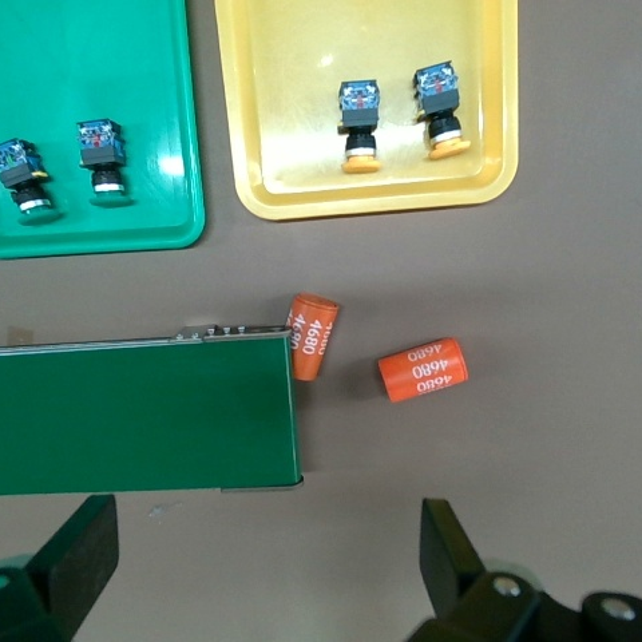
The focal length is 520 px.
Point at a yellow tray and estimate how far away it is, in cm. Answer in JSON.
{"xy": [288, 50], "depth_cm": 49.1}
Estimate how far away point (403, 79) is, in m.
0.492
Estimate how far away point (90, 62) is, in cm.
50.3
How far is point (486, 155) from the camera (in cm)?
50.0
